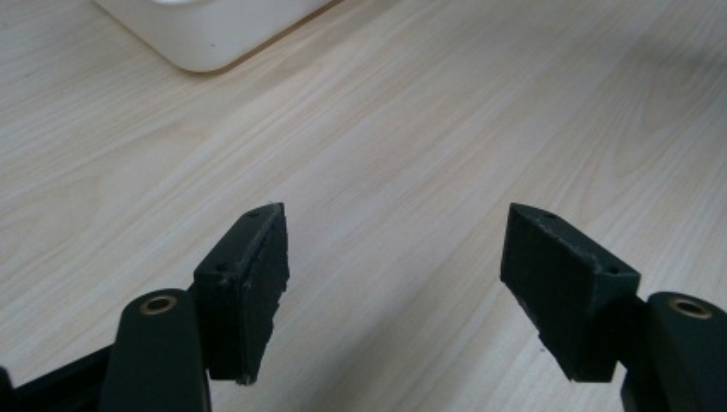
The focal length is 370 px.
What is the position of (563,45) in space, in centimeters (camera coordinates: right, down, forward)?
(13.4, -10.6, 24.5)

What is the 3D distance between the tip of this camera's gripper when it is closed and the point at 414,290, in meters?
0.055

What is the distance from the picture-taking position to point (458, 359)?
0.145m

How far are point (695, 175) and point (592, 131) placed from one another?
2.17 inches

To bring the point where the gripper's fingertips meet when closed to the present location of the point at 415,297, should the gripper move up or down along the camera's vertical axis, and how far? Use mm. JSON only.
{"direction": "down", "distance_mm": 32}

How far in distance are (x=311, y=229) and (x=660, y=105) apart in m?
0.221

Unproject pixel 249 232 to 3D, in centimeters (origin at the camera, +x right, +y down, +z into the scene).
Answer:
(-2.5, 0.6, 8.4)

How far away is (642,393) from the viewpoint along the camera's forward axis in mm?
62

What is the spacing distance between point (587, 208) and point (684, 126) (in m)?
0.095

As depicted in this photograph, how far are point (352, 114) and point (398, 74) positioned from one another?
0.141 ft

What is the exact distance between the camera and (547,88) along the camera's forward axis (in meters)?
0.224

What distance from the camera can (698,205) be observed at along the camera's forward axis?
186 mm

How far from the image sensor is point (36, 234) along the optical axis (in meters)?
0.162

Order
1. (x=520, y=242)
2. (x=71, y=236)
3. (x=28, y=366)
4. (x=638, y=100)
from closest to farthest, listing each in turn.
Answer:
(x=520, y=242), (x=28, y=366), (x=71, y=236), (x=638, y=100)

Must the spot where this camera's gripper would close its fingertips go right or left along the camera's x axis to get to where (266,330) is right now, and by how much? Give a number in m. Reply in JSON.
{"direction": "left", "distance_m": 0.032}

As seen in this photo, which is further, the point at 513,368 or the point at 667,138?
the point at 667,138

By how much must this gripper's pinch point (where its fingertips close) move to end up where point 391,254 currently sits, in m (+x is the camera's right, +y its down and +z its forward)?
(0.003, 0.015, 0.053)

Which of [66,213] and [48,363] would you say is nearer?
[48,363]

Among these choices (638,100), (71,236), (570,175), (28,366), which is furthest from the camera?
(638,100)

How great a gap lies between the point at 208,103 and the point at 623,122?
0.236m

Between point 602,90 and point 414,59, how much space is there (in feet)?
0.384

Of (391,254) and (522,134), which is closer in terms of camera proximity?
(391,254)

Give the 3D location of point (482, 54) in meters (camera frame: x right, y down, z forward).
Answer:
(0.077, -0.097, 0.237)

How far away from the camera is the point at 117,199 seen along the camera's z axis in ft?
0.566

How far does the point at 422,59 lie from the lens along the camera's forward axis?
0.759 feet

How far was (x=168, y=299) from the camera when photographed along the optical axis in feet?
0.223

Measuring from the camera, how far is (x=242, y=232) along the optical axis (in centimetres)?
8.4
